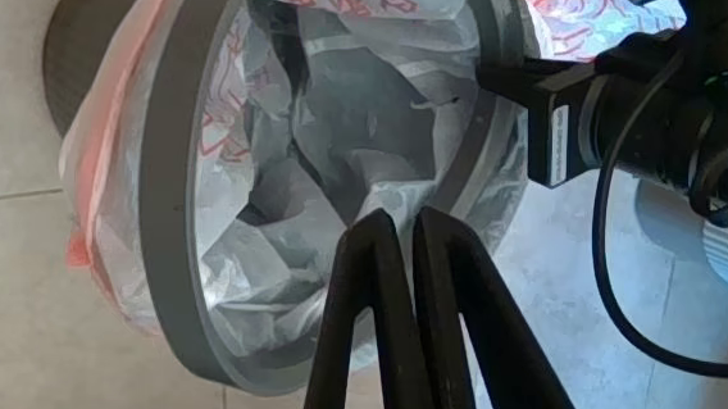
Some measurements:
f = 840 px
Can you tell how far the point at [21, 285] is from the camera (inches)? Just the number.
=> 25.5
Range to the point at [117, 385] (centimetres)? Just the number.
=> 71.2
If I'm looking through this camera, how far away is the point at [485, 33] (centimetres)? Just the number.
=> 42.7
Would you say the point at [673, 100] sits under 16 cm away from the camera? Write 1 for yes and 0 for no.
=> 0
